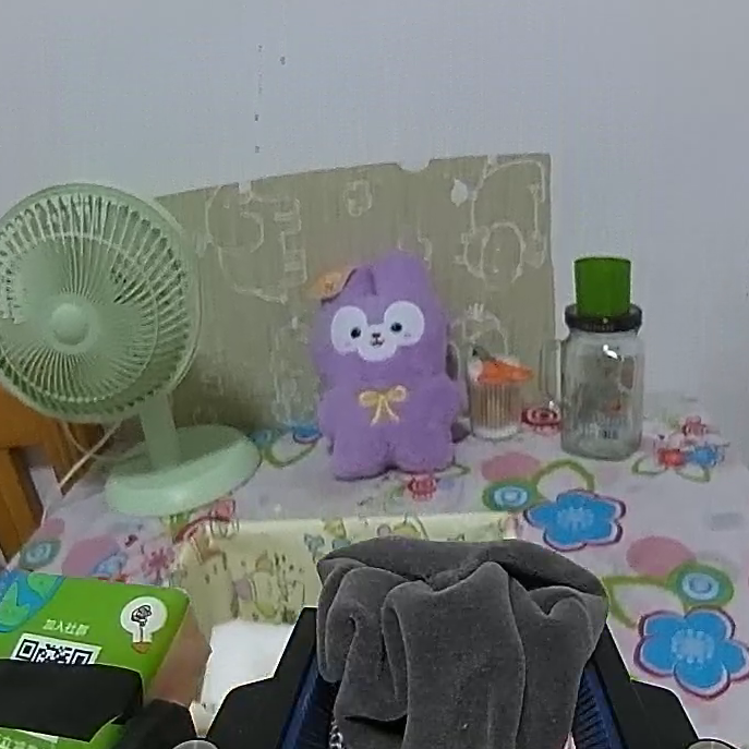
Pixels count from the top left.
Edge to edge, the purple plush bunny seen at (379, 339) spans 0.123 metres.
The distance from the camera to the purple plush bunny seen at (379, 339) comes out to 0.625 metres.
